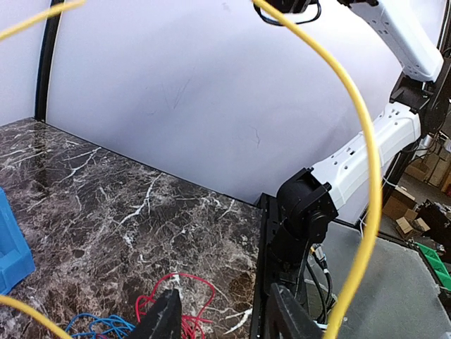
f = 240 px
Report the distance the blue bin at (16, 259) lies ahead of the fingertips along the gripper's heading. Approx. 55 mm
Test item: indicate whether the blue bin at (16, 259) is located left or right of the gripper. Left
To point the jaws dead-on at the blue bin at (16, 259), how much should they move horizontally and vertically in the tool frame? 204 mm to the left / 62 mm down
